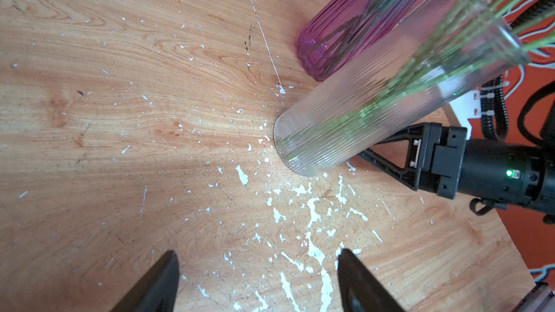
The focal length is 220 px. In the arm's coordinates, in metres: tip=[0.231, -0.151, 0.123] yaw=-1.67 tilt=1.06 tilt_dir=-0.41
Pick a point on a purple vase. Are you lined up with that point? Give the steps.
Purple vase: pixel (364, 21)
Going straight down, the gripper lands at: (188, 266)
Error right in the picture: about 0.165 m
Error up in the picture: about 0.260 m
Picture right, in the arm's axes = (cos(yaw), sin(yaw)) = (cos(-1.67), sin(-1.67)) = (-0.099, -0.995)
Picture up, in the arm's axes = (-sin(yaw), cos(yaw)) = (0.995, -0.099)
Move = error right * picture right + error up * picture up = 0.165 * (-0.099, -0.995) + 0.260 * (0.995, -0.099) = (0.242, -0.190) m
New position = tip + move = (0.231, -0.151) + (0.242, -0.190) = (0.473, -0.341) m
Distance to move = sqrt(0.242^2 + (-0.190)^2) = 0.308 m
Lined up (within 0.02 m)? 0.308 >= 0.02, so no
